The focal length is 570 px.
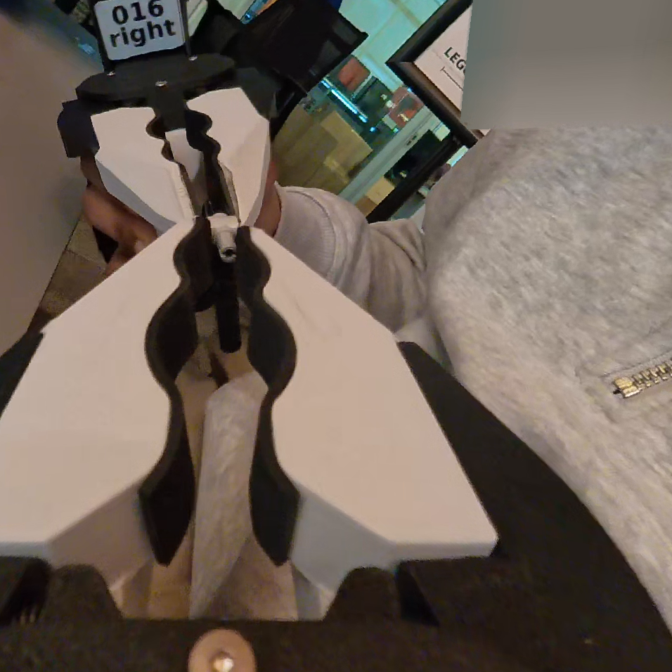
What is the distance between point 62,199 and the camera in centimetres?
26.3

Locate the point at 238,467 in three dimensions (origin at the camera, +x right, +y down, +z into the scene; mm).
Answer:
(-42, 52, 232)

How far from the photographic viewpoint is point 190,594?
18.5 centimetres

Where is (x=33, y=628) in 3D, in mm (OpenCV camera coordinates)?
(-29, 27, 51)

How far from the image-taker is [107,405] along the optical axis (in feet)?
0.255

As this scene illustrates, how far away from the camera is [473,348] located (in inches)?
9.67

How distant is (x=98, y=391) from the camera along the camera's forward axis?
0.080m

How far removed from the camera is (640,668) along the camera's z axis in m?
0.064

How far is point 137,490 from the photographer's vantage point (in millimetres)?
68

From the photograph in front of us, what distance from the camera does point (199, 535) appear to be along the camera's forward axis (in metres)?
0.200

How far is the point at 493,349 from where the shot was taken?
9.52 inches
